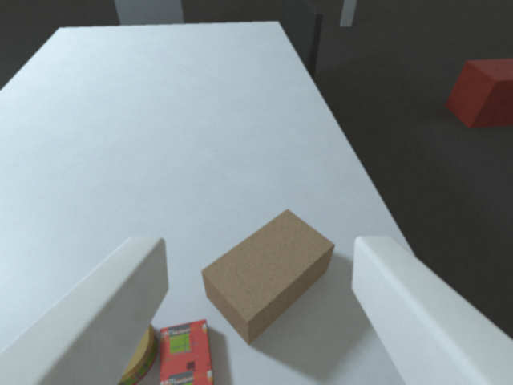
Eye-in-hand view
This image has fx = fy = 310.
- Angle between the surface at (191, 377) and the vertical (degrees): 90
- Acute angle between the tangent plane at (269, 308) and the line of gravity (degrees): 1
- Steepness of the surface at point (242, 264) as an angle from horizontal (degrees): 0
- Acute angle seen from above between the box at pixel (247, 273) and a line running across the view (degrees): 43
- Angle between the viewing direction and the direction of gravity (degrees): 45
